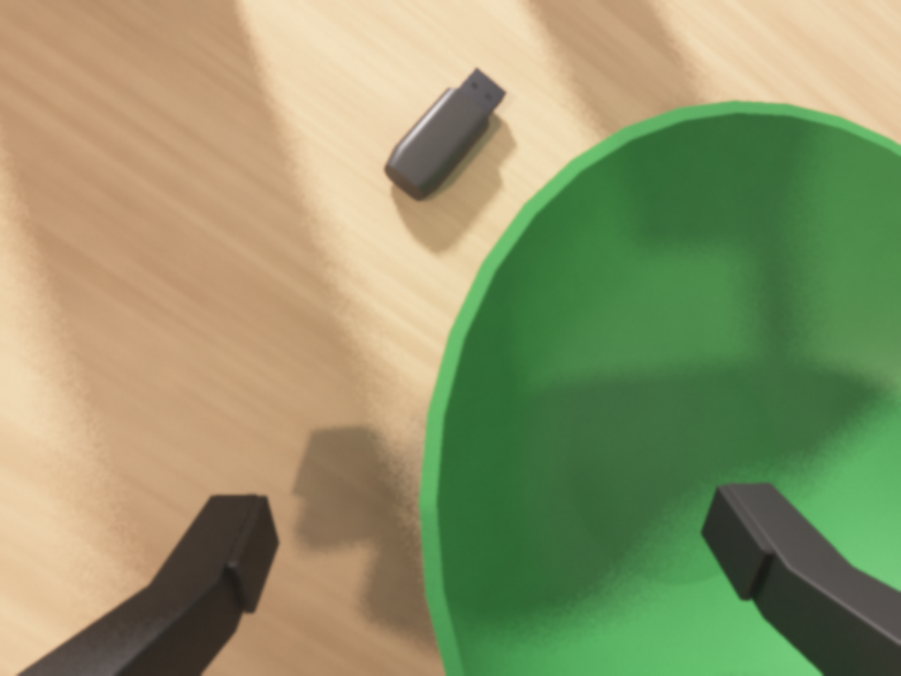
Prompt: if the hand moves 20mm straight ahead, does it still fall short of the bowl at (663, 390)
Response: yep

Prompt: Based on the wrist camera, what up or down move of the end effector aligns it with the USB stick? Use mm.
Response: up: 69

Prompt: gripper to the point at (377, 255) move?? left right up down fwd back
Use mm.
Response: left: 29; up: 39; forward: 59

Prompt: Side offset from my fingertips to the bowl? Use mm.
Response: right: 57

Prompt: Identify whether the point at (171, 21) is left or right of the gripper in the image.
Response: left

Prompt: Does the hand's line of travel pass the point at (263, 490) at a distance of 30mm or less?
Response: nope

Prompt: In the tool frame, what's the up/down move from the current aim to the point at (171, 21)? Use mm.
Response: up: 98

